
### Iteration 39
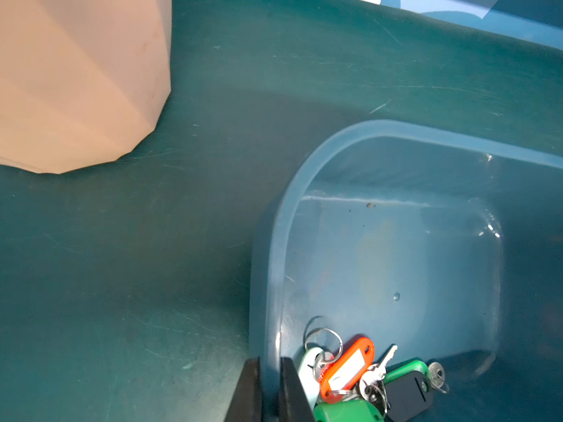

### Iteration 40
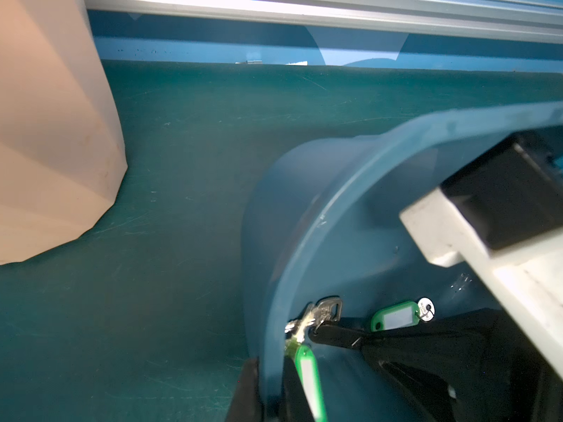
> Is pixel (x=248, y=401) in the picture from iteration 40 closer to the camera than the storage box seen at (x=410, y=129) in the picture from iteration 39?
Yes.
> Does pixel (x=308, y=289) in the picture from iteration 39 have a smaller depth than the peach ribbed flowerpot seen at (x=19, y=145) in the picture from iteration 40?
No.
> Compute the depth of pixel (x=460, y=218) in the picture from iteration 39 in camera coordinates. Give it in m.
0.218m.
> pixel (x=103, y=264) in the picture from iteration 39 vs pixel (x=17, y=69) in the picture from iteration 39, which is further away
Pixel (x=103, y=264) in the picture from iteration 39.
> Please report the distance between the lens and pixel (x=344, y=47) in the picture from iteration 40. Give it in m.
0.327m.
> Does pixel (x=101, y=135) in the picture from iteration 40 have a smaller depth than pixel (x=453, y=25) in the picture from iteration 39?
Yes.
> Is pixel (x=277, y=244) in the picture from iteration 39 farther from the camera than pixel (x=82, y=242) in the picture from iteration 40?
No.
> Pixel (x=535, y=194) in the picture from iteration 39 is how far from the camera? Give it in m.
0.179m.
